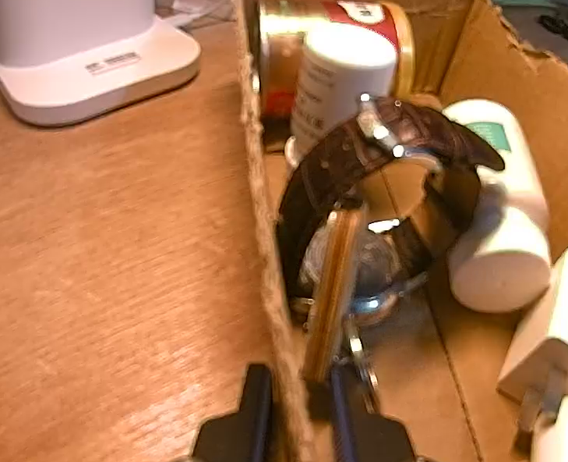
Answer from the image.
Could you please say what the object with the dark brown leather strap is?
It is a wristwatch.
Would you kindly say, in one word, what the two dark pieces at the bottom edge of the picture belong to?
Gripper
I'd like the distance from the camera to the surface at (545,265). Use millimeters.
131
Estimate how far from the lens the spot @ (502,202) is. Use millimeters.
141
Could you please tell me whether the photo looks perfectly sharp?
No, the photo looks somewhat soft and blurry.
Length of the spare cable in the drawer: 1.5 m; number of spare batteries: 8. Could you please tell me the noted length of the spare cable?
1.5 m
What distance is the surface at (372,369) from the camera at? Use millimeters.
137
